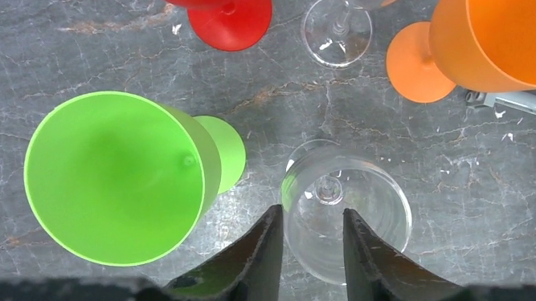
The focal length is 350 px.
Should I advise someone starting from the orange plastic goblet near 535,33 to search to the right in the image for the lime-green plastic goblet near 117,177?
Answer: No.
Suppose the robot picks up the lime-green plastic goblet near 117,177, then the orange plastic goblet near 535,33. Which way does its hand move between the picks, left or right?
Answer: Right.
